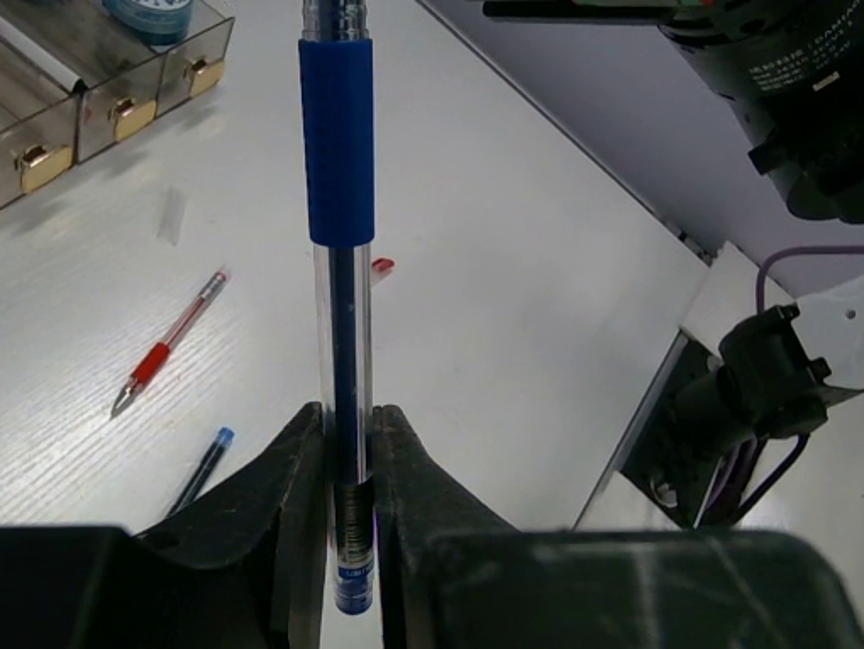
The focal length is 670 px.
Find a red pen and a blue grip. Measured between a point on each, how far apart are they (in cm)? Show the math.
Red pen: at (153, 361), depth ≈ 41.5 cm
Blue grip: at (336, 68), depth ≈ 8.8 cm
Difference in the image plane ≈ 14.3 cm
Depth difference = 41.5 - 8.8 = 32.7 cm
Distance = sqrt(difference in the image plane^2 + depth difference^2) = sqrt(14.3^2 + 32.7^2) = 35.7 cm
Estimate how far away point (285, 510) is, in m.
0.086
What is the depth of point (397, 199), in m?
0.586
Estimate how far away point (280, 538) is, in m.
0.079
